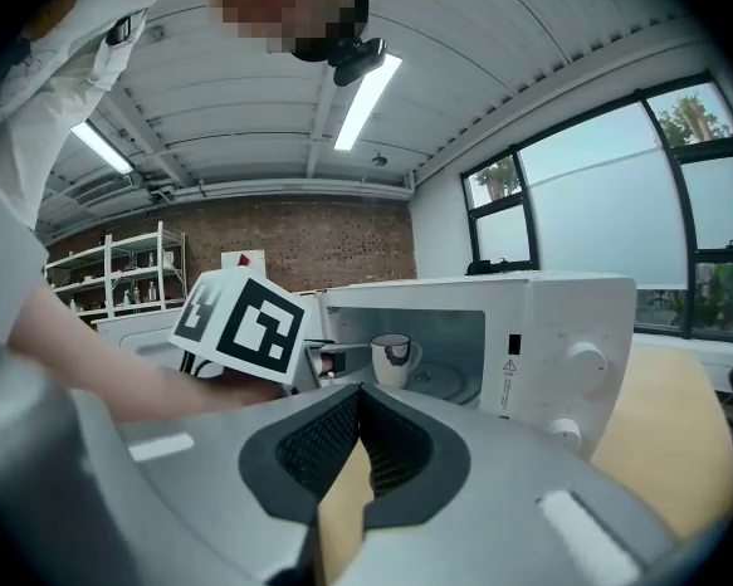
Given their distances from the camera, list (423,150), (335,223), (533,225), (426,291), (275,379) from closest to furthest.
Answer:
1. (275,379)
2. (426,291)
3. (533,225)
4. (423,150)
5. (335,223)

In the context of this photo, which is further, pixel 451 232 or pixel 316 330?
pixel 451 232

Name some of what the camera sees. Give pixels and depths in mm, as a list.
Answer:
- cup [390,359]: 329 mm

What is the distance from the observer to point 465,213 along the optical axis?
231.7 cm

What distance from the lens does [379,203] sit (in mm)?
3304

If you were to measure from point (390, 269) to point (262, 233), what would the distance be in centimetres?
217.5

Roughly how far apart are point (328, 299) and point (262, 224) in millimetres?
2893

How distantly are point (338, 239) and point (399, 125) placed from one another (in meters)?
1.838

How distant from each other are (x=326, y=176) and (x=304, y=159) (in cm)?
51.2

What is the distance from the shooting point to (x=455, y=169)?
228.8 cm

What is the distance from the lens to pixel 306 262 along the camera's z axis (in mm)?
2810

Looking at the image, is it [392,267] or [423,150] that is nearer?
[423,150]

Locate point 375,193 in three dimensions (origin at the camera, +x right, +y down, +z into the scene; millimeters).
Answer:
(147, -1639, 2910)

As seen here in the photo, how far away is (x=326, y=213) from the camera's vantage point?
116.25 inches

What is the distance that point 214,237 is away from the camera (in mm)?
2309

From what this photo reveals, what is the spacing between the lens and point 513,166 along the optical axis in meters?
1.689

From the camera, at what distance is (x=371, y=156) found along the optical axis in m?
2.342

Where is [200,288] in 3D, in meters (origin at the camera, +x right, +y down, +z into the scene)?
(-0.120, -0.004, 0.112)
